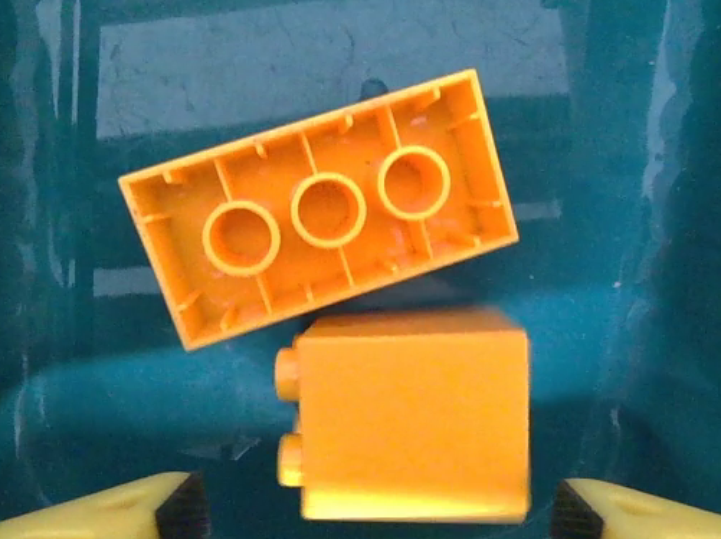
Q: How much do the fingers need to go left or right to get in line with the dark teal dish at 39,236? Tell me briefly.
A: Just about 68 millimetres left.
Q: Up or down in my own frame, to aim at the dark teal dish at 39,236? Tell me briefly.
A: Shift up.
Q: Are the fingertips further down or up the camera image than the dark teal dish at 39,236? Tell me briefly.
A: The fingertips are further down in the camera image.
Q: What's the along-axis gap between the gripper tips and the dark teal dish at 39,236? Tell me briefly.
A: Close to 37 millimetres.
